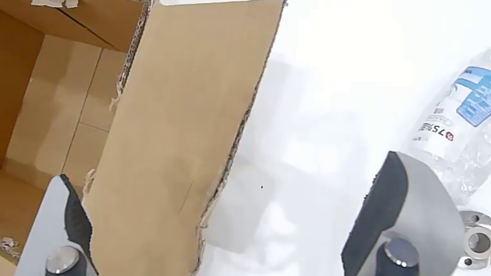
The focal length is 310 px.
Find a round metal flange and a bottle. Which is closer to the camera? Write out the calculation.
Round metal flange: at (483, 243), depth ≈ 29.3 cm
Bottle: at (471, 125), depth ≈ 26.5 cm
Compare the depths: 26.5 < 29.3
Answer: bottle
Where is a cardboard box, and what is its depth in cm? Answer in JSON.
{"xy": [28, 61], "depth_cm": 45.2}
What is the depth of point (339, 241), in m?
0.333
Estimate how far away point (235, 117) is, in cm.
17.6
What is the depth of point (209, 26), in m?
0.196
